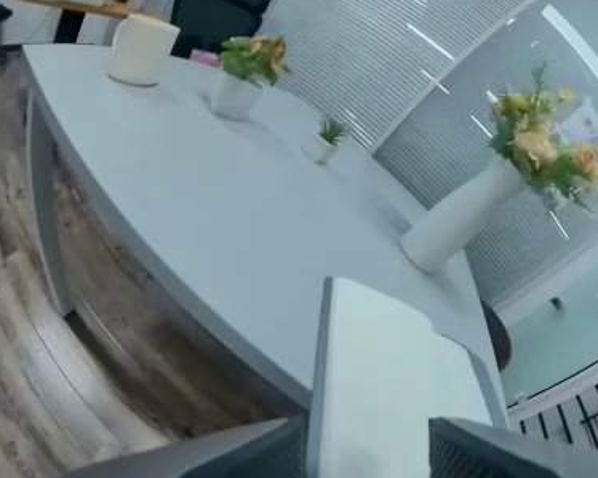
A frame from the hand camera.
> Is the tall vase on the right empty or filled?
Filled with flowers
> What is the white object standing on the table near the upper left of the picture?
It is a white mug.
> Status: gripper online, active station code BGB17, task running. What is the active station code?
The active station code is BGB17.
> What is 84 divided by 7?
84 divided by 7 is 12.
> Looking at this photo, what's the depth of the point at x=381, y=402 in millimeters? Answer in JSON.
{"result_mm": 131}
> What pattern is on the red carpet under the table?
No red carpet; the floor is brown wood-look planks
